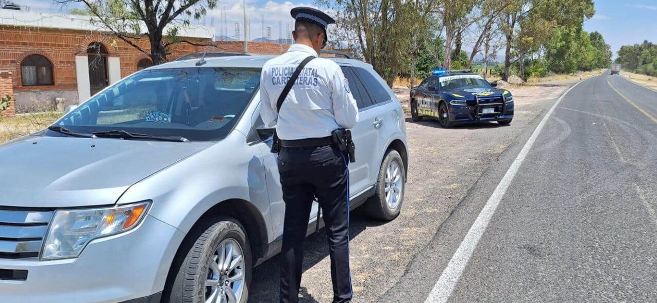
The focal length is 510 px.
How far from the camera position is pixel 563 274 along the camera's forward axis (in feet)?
13.3

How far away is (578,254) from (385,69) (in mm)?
14204

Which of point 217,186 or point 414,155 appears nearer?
point 217,186

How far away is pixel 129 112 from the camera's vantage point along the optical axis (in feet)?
13.2

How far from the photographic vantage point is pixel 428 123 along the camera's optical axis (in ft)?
52.5

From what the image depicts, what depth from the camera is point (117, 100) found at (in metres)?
4.23

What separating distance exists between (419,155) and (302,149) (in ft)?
23.3

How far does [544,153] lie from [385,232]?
18.2ft

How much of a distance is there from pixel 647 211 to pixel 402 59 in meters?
13.2

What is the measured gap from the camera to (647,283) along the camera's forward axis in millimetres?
3856

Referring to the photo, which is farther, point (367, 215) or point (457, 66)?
point (457, 66)

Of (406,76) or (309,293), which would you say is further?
(406,76)

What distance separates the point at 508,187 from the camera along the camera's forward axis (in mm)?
6888

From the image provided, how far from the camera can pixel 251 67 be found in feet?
13.6

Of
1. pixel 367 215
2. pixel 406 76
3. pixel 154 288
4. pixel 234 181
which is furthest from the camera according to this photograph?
pixel 406 76

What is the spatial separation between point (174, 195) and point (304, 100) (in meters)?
0.96

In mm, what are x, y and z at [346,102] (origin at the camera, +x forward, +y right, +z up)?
(3225, 111, 305)

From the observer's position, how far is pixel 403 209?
6088mm

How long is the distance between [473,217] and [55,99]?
1788cm

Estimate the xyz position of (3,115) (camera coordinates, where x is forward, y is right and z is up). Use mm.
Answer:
(15151, -9453, 1040)

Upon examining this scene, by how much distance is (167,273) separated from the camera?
8.89ft

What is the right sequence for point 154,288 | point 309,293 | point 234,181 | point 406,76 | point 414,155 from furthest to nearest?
point 406,76 > point 414,155 > point 309,293 > point 234,181 > point 154,288

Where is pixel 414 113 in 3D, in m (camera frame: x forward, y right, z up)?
(17.05, 2.85, 1.28)
